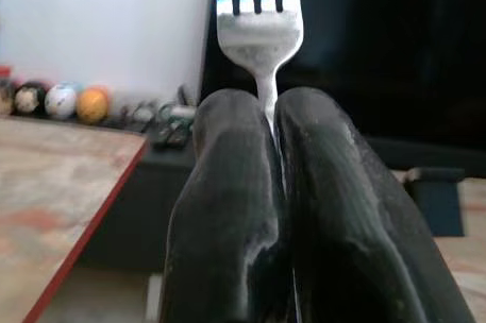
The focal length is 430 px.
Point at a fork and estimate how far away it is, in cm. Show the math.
Pixel: (260, 40)
Endpoints: (216, 10), (300, 7)
Apparent size = √((300 - 216)² + (10 - 7)²) = 84 px
Actual size ≈ 2.4 cm
Distance from the camera = focal length · actual size / apparent size = 430 · 2.4 / 84 = 12.3 cm
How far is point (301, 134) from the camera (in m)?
0.077
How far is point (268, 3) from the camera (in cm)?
12.1
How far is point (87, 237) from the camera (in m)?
0.452
